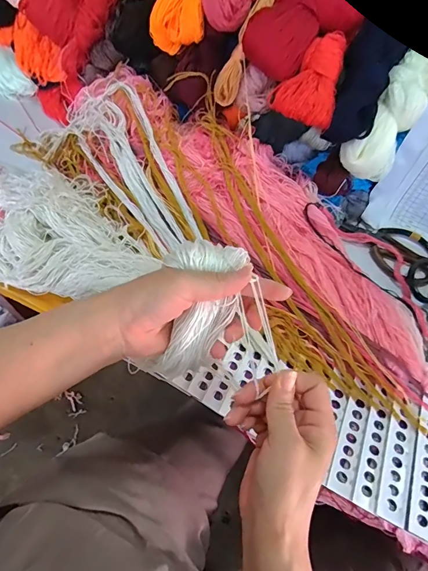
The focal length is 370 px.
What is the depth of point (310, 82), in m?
0.478
